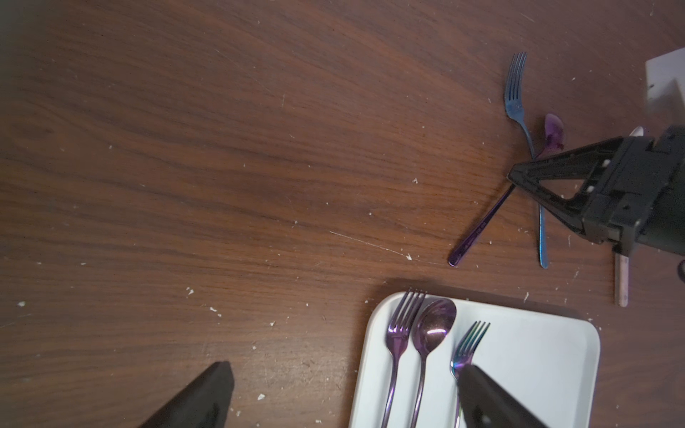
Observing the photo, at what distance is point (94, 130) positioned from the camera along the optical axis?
16.4cm

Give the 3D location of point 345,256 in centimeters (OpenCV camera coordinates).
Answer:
(0.3, 2.6, 21.8)

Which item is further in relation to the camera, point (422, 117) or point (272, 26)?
point (422, 117)

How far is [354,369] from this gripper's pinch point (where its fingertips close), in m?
0.140

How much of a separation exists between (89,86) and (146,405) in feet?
0.687

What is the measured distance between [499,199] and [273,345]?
279mm

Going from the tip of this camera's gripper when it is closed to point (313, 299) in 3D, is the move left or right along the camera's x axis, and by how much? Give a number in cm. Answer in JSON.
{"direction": "left", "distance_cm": 2.5}

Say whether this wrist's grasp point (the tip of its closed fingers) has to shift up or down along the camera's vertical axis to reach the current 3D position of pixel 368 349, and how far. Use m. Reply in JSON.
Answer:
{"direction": "down", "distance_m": 0.052}

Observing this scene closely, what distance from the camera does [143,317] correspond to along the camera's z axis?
16.8cm

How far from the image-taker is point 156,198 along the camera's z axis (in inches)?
6.83

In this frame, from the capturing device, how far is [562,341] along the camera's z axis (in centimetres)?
30.5

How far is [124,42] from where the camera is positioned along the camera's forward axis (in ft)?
0.565

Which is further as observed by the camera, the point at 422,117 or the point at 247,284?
the point at 422,117

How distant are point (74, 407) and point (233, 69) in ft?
0.809

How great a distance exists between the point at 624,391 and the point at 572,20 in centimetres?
50.6

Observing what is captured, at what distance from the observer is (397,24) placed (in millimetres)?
251

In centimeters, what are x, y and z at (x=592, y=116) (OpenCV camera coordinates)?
(35.7, -14.8, 34.3)

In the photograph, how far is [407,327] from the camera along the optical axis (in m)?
0.220

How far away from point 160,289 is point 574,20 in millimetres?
587

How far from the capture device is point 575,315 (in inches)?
12.69

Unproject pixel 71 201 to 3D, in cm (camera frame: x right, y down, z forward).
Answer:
(-17.9, -1.6, 15.8)

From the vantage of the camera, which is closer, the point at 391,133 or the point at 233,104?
the point at 233,104

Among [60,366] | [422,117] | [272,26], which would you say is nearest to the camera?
[60,366]

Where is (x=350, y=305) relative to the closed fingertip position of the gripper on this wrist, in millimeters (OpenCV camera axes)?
(7, 17, 122)

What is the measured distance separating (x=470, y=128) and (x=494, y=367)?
0.252 metres

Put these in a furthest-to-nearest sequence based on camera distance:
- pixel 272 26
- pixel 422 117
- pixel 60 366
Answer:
1. pixel 422 117
2. pixel 272 26
3. pixel 60 366

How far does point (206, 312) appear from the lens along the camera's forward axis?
180 millimetres
